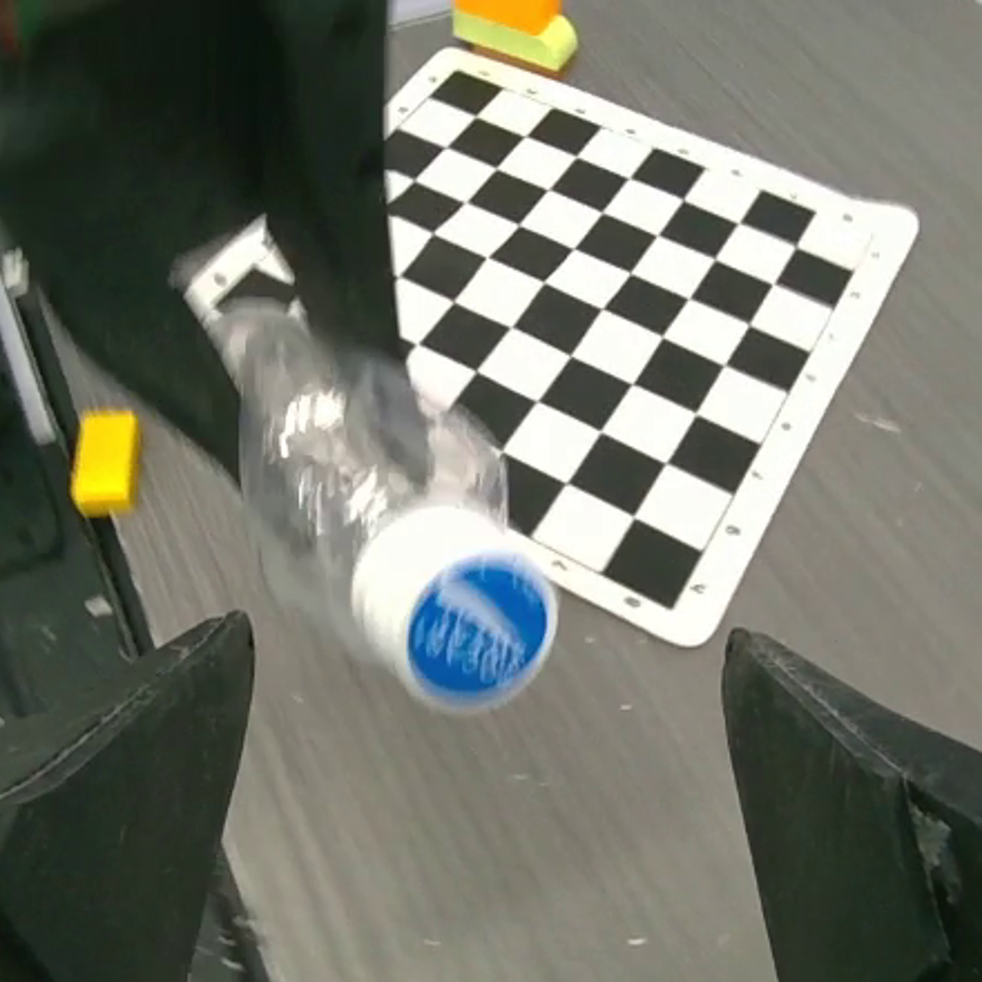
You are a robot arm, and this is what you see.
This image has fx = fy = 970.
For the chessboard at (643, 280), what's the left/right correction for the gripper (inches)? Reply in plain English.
Should be 3.3 inches to the right.
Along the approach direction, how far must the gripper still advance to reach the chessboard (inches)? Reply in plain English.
Estimated 14.9 inches.
